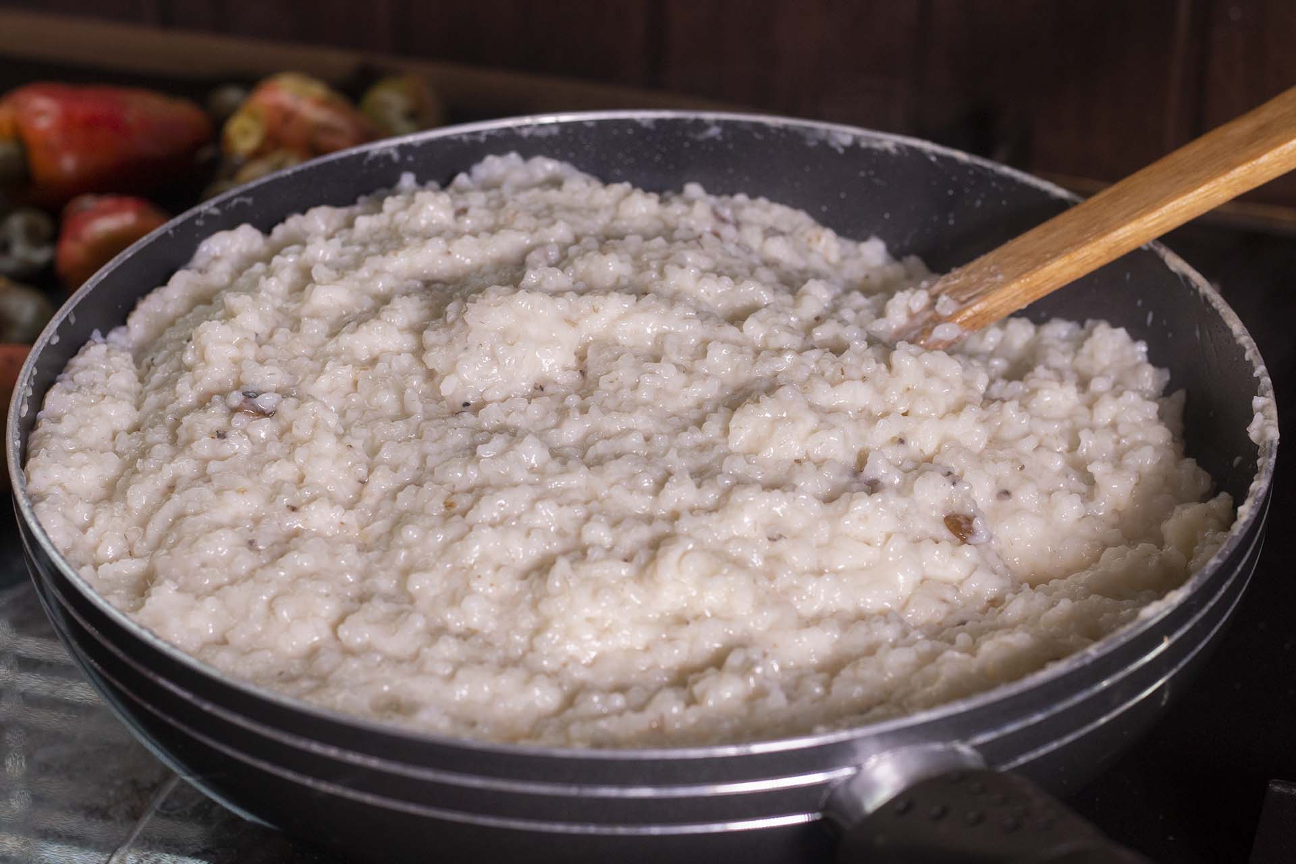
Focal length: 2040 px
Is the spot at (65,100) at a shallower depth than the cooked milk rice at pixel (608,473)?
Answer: No.
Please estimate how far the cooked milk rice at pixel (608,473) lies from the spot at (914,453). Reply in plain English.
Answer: Close to 7.1 centimeters.
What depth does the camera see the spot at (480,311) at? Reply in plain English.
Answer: The camera is 46.2 centimeters from the spot at (480,311).
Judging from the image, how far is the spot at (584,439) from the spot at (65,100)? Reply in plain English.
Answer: approx 28.6 centimeters
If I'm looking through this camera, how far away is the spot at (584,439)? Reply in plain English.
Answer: 44.9 centimeters from the camera.
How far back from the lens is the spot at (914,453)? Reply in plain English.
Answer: Approximately 45.4 centimeters.
